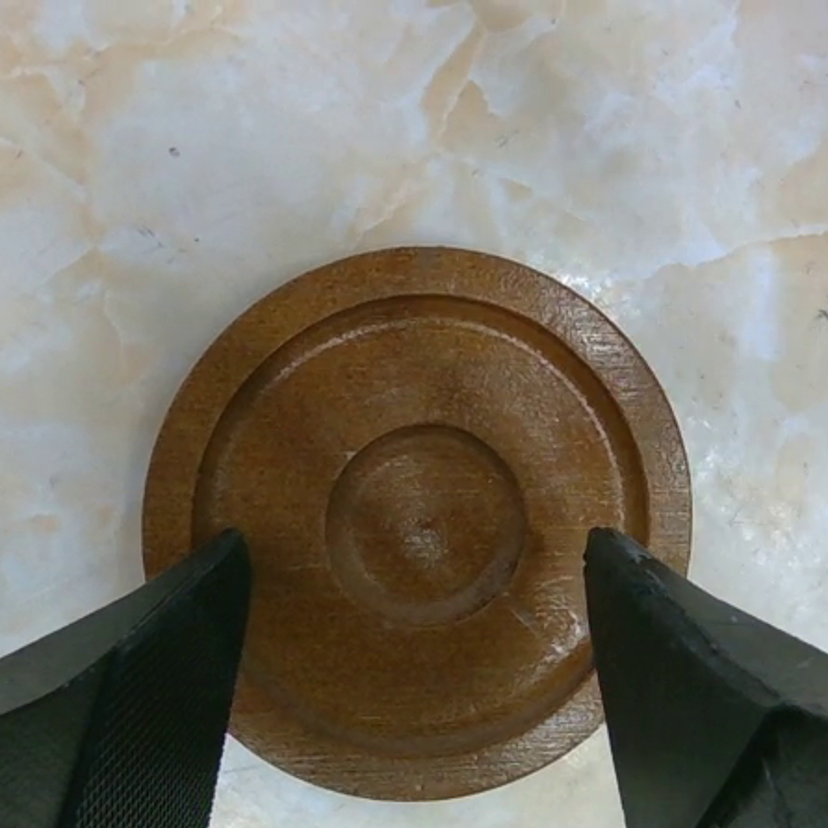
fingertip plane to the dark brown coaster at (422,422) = 2.5cm.
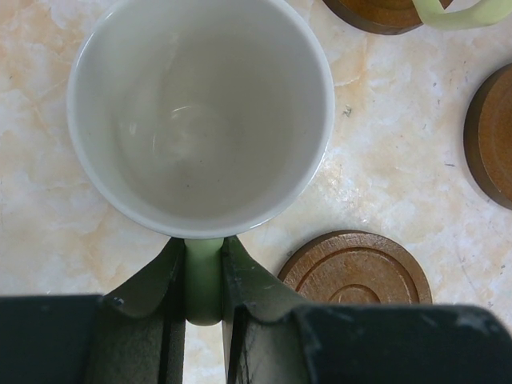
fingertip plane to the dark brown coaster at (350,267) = 2.4cm.
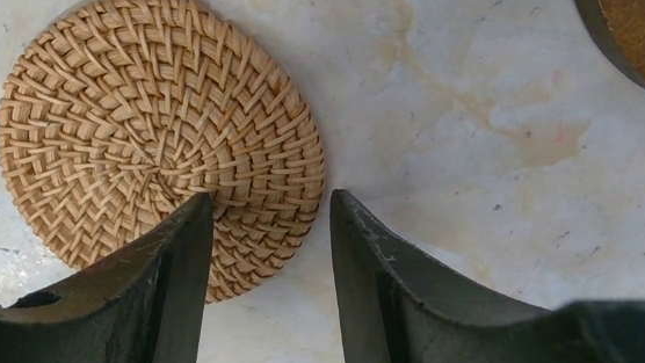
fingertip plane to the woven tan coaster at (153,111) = 1.5cm.
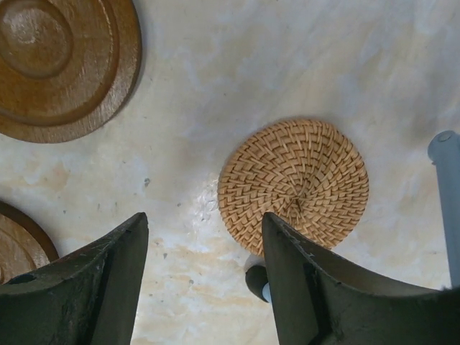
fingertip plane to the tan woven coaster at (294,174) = 4.7cm.
